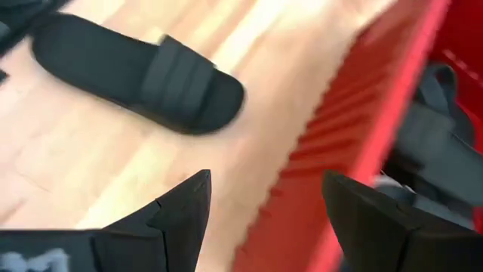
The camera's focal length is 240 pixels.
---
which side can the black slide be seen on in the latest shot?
Left
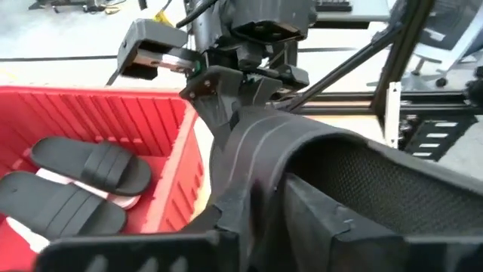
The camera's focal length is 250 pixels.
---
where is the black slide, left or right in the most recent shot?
Left
